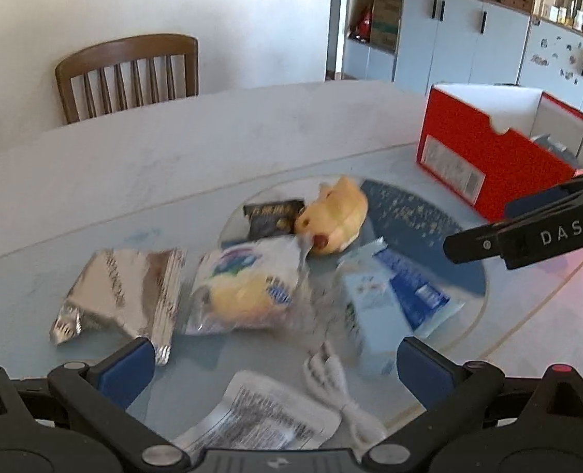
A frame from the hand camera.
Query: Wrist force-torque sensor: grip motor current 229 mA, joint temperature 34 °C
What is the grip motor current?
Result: 229 mA
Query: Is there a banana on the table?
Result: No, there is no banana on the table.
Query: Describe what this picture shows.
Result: Several small wrapped packets and sachets lie on a light table in front of a dark gripper, with a red and white box to the right and a wooden chair behind.
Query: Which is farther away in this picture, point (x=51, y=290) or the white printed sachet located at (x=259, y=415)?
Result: That's point (x=51, y=290).
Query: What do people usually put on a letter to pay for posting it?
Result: A postage stamp
